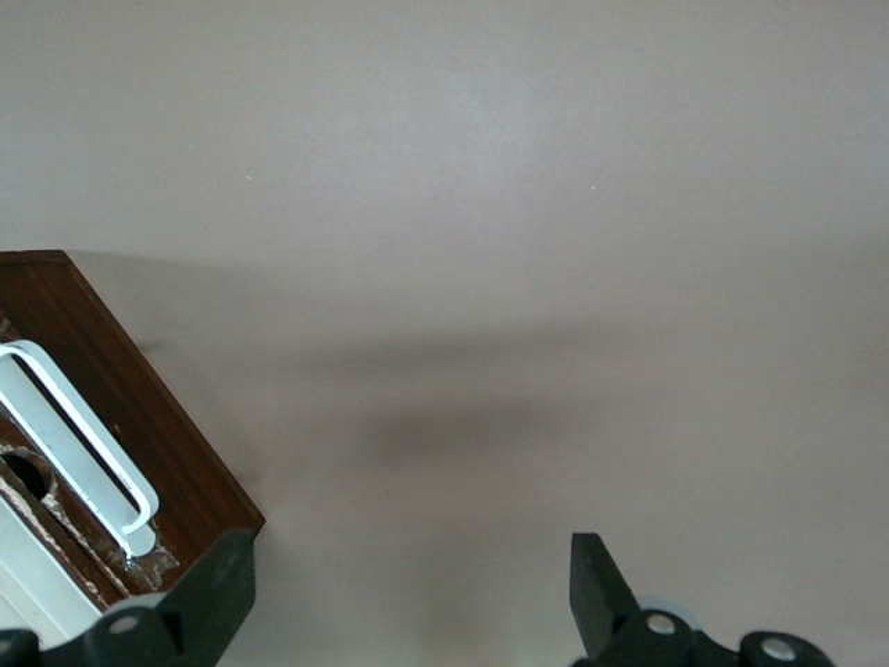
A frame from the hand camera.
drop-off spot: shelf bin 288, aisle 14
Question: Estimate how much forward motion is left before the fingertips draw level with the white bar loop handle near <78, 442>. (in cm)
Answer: 24.3 cm

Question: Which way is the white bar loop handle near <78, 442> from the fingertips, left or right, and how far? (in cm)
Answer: Left 27.2 cm

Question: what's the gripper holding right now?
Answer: nothing that i can see between its fingers

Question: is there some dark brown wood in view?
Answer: yes, there's a dark brown wooden piece on the left.

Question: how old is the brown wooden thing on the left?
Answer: i can't tell its age from the photo.

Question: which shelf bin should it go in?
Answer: it should go in shelf bin 288.

